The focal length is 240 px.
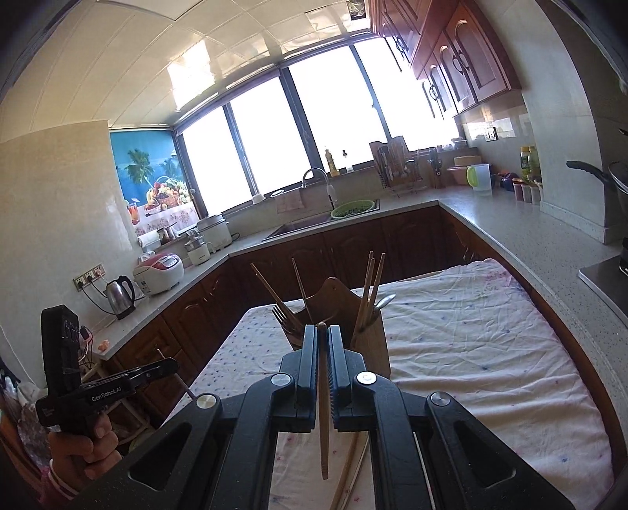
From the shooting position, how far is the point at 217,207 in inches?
92.36

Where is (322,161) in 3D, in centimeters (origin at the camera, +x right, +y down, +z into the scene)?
(2.5, -92.9, 193.8)

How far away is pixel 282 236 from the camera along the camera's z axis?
1543 mm

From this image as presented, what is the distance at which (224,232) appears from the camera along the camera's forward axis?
1.966m

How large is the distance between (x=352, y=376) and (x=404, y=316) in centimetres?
45.7

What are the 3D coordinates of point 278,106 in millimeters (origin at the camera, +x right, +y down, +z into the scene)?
(-372, -1474, 1813)

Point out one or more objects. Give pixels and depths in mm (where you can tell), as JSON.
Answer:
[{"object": "wooden chopstick", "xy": [323, 424]}, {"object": "slatted wooden utensil holder", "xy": [369, 337], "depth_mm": 303}, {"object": "green colander", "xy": [349, 210]}]

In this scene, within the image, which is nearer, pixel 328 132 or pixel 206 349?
pixel 206 349

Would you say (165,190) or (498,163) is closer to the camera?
(498,163)

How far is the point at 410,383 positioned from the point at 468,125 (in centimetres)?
202.6

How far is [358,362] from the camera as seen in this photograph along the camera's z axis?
9.3 cm

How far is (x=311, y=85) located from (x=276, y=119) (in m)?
0.459

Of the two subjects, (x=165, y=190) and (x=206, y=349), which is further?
(x=165, y=190)

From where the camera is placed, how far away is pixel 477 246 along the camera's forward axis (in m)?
0.729

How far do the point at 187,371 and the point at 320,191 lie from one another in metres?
1.578

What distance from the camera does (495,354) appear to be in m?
0.306

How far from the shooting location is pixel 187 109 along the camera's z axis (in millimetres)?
1836

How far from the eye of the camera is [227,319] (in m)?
1.510
